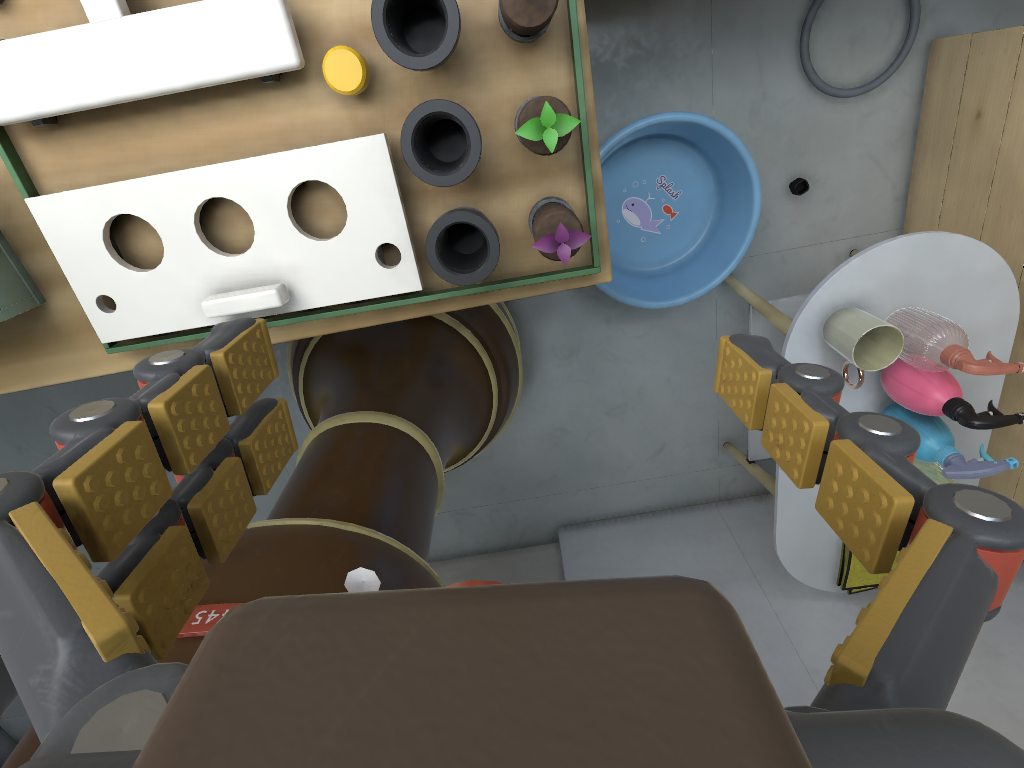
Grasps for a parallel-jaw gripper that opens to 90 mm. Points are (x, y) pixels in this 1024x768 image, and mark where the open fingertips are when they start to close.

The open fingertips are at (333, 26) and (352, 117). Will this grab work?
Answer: Yes

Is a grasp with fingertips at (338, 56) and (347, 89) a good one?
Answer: No

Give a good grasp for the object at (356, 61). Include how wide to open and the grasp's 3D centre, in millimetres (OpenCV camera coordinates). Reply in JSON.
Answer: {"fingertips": [[312, 22], [386, 119]], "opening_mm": 71, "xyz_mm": [-109, -211, 371]}

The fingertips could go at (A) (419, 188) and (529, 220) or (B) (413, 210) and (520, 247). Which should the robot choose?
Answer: B

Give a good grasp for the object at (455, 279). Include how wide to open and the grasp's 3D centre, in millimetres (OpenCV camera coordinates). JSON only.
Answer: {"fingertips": [[416, 225], [512, 253]], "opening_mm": 73, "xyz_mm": [-35, -108, 409]}

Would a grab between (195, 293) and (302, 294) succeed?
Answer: Yes

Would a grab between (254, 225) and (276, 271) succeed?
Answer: No

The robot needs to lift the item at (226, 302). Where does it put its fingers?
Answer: [[240, 273], [258, 317]]

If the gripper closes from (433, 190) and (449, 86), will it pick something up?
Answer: Yes

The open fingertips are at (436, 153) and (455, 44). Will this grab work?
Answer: No

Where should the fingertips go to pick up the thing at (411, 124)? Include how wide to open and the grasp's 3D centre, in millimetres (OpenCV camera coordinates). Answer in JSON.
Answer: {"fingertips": [[416, 87], [471, 190]], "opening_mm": 74, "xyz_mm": [-46, -167, 379]}

